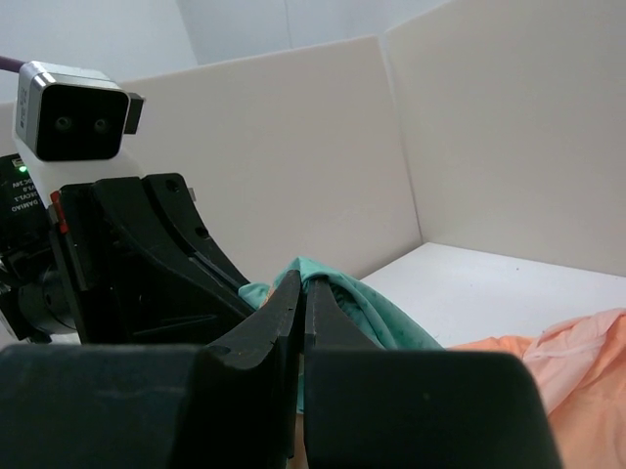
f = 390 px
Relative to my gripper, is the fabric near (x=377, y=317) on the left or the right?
Going by the photo, right.

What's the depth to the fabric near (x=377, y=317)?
It's about 13.6 centimetres away.

